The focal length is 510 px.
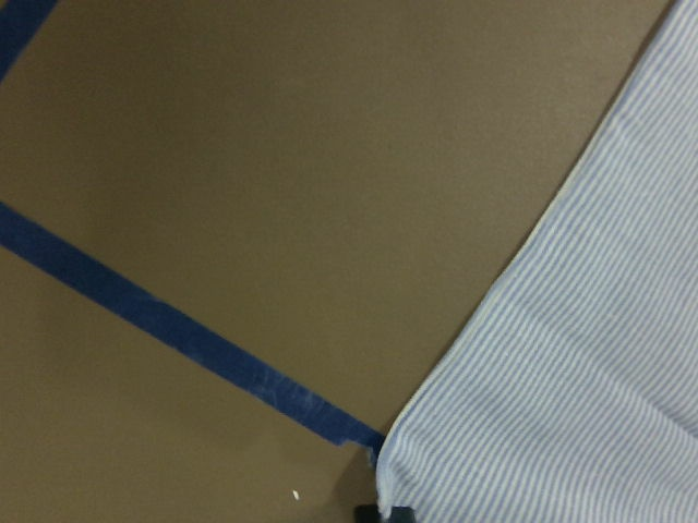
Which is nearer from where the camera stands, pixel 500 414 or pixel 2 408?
pixel 2 408

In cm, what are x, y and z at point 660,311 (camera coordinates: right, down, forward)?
(10.2, 1.5, 16.6)

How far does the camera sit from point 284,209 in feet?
0.476

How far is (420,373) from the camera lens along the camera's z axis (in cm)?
15.5

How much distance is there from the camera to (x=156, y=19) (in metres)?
0.136

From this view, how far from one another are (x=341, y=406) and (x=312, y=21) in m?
0.112

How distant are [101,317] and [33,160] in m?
0.045

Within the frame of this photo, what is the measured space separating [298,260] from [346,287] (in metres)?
0.016

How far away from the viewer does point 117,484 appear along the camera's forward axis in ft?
0.467

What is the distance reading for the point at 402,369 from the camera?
0.154 metres

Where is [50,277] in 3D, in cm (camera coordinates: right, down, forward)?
(-8.0, 0.3, 13.6)

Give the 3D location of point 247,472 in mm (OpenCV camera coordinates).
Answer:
(-30, 61, 148)

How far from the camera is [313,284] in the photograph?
0.148 meters

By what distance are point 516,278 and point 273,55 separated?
98mm

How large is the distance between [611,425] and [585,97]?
106 millimetres

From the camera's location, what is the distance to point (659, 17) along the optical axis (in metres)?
0.160

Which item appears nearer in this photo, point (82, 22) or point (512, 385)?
point (82, 22)

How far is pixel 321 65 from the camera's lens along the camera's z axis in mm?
144

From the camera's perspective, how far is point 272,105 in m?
0.143

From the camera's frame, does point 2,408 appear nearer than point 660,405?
Yes

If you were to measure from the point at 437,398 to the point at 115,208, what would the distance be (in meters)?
0.108
